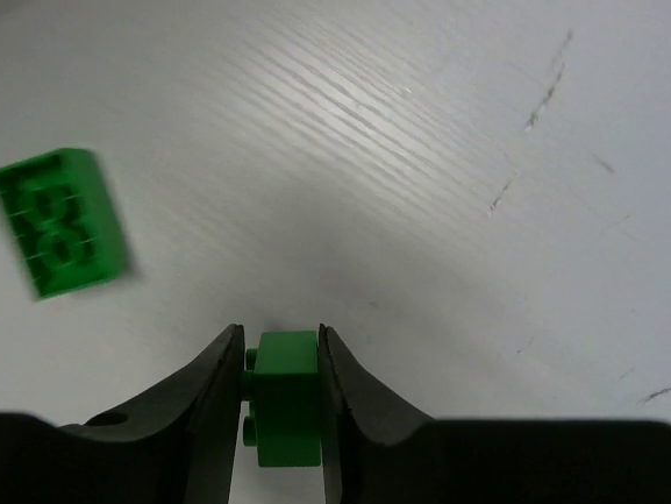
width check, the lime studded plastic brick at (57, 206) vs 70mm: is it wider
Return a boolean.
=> False
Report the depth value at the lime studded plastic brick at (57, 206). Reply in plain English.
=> The camera is separated from the lime studded plastic brick at (57, 206) by 16.5cm.
